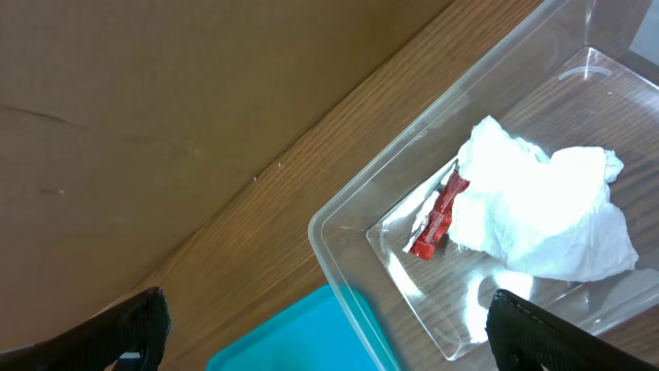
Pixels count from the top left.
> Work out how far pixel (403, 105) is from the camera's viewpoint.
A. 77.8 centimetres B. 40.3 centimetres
B
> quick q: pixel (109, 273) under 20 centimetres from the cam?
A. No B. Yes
A
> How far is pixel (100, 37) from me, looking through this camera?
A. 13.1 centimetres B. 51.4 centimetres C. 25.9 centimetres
C
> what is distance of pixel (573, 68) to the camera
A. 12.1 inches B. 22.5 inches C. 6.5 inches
A
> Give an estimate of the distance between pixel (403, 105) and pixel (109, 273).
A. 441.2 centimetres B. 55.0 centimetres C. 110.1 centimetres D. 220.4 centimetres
B
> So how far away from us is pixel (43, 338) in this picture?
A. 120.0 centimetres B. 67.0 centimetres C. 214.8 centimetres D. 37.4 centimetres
B
